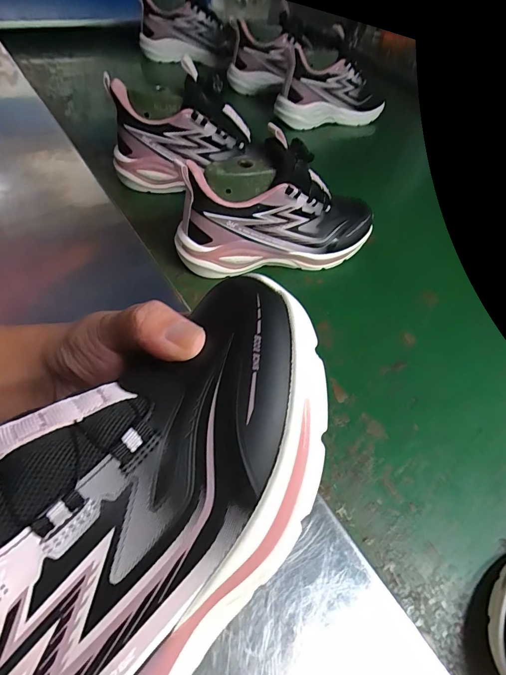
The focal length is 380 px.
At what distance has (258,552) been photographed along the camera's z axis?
0.455ft

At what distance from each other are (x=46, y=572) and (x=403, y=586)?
248 millimetres

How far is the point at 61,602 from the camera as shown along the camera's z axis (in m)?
0.119

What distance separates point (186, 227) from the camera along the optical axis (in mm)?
390

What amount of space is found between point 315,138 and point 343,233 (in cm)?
35.6

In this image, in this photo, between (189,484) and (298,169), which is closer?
(189,484)

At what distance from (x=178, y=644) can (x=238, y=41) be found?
830 mm

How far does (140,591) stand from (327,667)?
15.3 cm

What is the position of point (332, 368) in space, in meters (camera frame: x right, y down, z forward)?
(0.078, 0.030, 0.374)

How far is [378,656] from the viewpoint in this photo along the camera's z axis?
219 mm

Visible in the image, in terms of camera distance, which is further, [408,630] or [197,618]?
[408,630]

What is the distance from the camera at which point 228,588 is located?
5.41 inches

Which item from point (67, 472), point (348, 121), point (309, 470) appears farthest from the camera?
point (348, 121)

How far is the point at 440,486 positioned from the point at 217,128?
0.439m

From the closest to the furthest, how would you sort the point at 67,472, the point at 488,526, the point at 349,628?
1. the point at 67,472
2. the point at 349,628
3. the point at 488,526

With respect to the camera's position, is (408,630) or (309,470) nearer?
(309,470)

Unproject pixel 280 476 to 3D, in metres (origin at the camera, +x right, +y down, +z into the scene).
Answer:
(0.010, 0.051, 0.140)

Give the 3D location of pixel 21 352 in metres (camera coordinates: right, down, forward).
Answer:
(-0.127, 0.008, 0.209)

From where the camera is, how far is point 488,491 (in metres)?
0.321

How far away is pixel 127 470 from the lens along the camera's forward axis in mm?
132

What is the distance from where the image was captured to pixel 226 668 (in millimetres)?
204

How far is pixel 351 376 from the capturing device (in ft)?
1.226

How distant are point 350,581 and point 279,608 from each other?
0.158 feet
